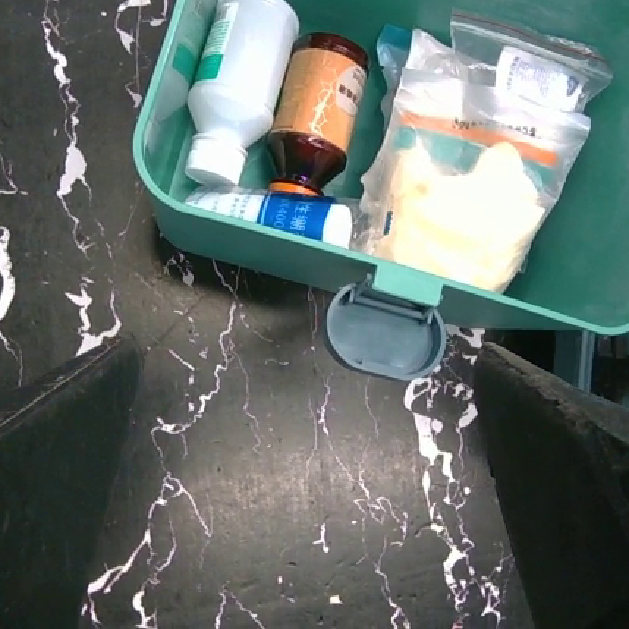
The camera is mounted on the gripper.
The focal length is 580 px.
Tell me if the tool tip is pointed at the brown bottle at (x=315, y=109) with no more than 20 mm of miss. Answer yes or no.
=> No.
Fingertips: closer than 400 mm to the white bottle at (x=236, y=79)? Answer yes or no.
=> Yes.
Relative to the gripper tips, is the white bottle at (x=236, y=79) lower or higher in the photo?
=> Higher.
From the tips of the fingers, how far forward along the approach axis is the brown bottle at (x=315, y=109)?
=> 17.5 cm.
